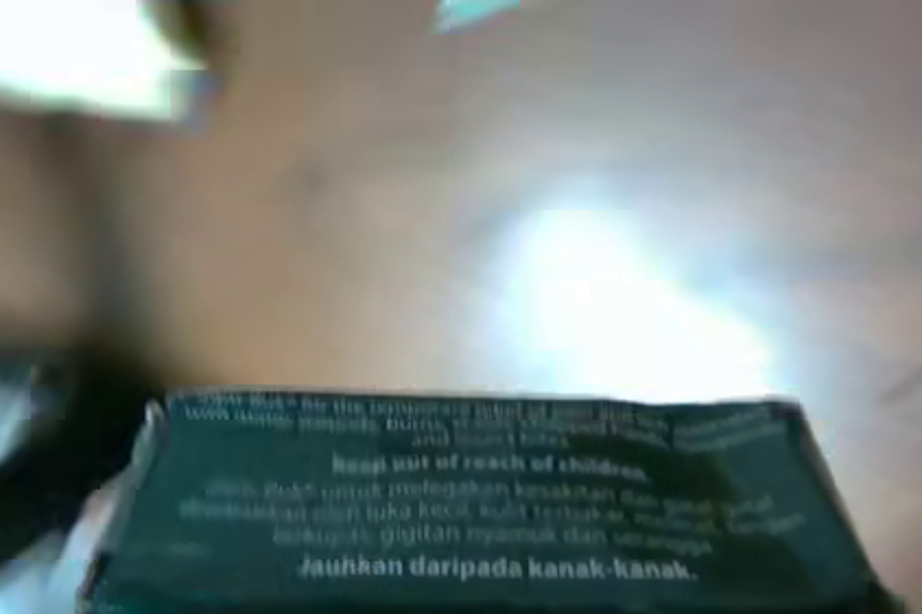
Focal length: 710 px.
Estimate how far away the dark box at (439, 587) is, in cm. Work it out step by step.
True span ≈ 6.3 cm
Edges: (86, 587), (879, 587)
Span in pixels = 879 − 86 = 793 px
Distance = focal length × true span / span in pixels = 710 × 6.3 / 793 = 5.6 cm
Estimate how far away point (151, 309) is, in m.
0.45
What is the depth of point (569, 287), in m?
0.31
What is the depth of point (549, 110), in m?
0.28
